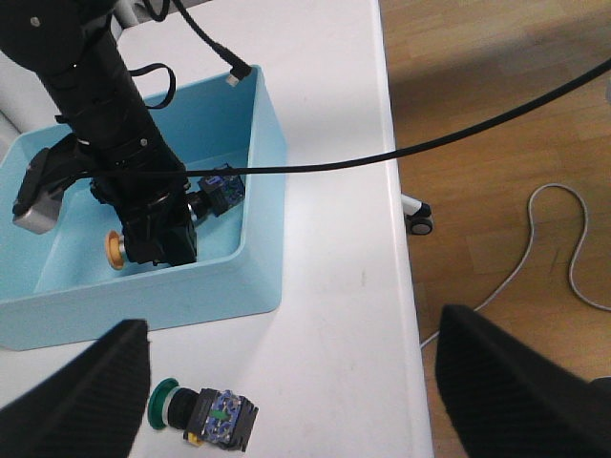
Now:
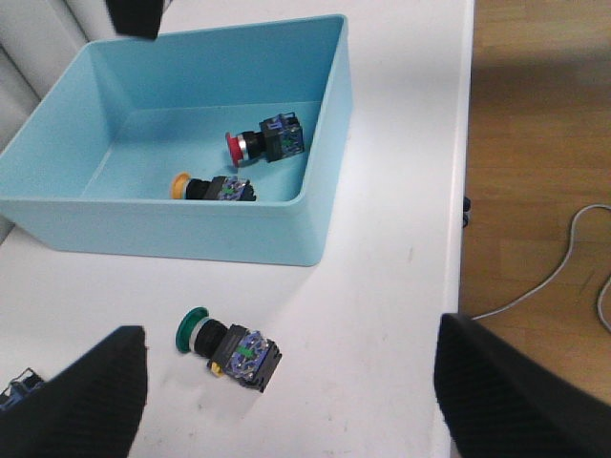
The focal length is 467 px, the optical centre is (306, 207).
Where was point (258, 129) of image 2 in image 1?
[197, 188]
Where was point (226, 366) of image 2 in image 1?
[202, 434]
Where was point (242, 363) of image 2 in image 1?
[217, 426]
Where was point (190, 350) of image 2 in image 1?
[165, 425]
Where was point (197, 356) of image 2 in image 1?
[172, 429]
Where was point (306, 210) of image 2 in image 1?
[252, 259]
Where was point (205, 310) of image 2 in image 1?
[174, 380]
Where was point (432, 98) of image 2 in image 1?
[358, 124]
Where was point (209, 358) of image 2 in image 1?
[184, 429]
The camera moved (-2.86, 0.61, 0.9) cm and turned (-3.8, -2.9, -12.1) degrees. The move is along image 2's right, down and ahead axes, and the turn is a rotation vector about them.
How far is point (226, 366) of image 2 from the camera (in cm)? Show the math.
Match in image 1: (202, 434)
Lens distortion: small
With the camera's turn undone = (202, 434) rotated by (3.8, 2.9, 12.1) degrees = (189, 372)
Shift in x = 189 - 226 = -37 px
Pixels from centre = 189 - 306 = -117 px
Depth = (focal length * move right - pixels from centre * move ahead) / shift = (467 * (-2.86) - (-117) * 0.9) / (-37) = (-1335.62 - (-105.3)) / (-37) = -1230.32 / (-37) = 33.3 cm
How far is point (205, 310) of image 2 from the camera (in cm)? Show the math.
Match in image 1: (174, 380)
Lens distortion: small
With the camera's turn undone = (174, 380) rotated by (3.8, 2.9, 12.1) degrees = (173, 316)
Shift in x = 173 - 205 = -32 px
Pixels from centre = 173 - 306 = -133 px
Depth = (focal length * move right - pixels from centre * move ahead) / shift = (467 * (-2.86) - (-133) * 0.9) / (-32) = (-1335.62 - (-119.7)) / (-32) = -1215.92 / (-32) = 38.0 cm
